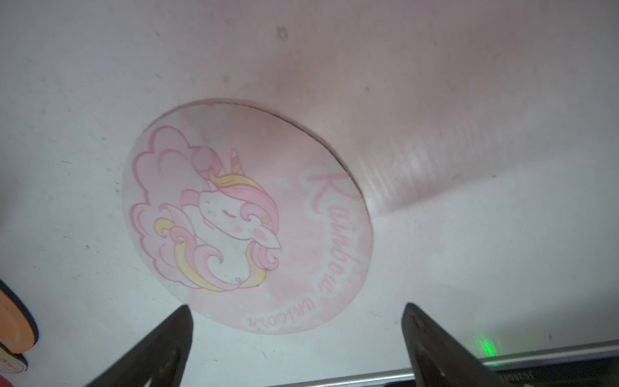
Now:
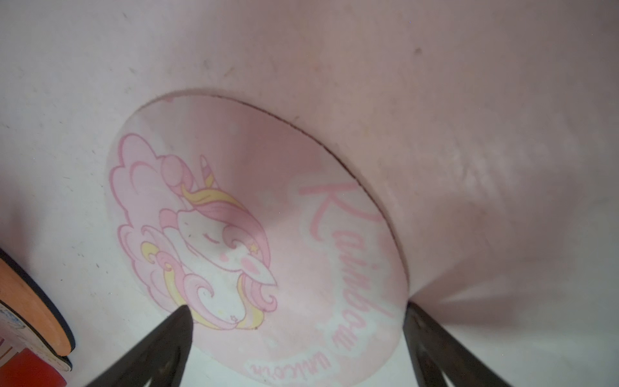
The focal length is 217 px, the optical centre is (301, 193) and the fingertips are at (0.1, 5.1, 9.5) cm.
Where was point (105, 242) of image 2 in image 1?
[103, 222]
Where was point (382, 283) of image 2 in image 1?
[357, 241]
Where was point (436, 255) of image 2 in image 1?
[391, 220]
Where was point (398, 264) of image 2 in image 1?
[368, 227]
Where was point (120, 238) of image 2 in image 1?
[132, 215]
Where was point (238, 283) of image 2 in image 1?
[247, 250]
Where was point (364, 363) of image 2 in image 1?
[340, 301]
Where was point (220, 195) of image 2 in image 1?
[243, 180]
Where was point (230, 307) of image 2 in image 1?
[236, 270]
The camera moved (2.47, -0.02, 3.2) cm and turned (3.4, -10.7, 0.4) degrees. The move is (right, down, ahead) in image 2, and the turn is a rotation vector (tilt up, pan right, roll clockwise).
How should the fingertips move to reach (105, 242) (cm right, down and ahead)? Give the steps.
In image 1: (103, 222)
Lens distortion: small
Corrected for the turn = (103, 222) rotated by (-3.4, 10.7, -0.4) degrees = (166, 232)
Disparity in x = 166 - 105 = 61 px
Pixels from centre = 166 - 301 = -135 px
Depth = (focal length * move right - pixels from centre * move ahead) / disparity = (217 * 2.47 - (-135) * 3.2) / 61 = (535.99 - (-432)) / 61 = 967.99 / 61 = 15.9 cm
Right of the camera ≈ -14.4 cm
Down from the camera ≈ 3.4 cm
From the fingertips = (right, down, depth) - fingertips = (-14.4, 3.4, 15.9) - (0.1, 5.1, 9.5) = (-14.5, -1.7, 6.4) cm
Between the fingers? no
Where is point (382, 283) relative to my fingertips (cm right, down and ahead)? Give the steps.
In image 1: (357, 241)
Lens distortion: small
Corrected for the turn = (357, 241) rotated by (-3.4, 10.7, -0.4) degrees = (405, 258)
Disparity in y = 258 - 283 = -25 px
Pixels from centre = 258 - 193 = 65 px
Depth = (focal length * move down - pixels from centre * move ahead) / disparity = (217 * (-0.02) - 65 * 3.2) / (-25) = (-4.34 - 208) / (-25) = -212.34 / (-25) = 8.5 cm
Right of the camera ≈ 3.2 cm
Down from the camera ≈ 3.3 cm
From the fingertips = (right, down, depth) - fingertips = (3.2, 3.3, 8.5) - (0.1, 5.1, 9.5) = (3.1, -1.8, -1.0) cm
Between the fingers? no
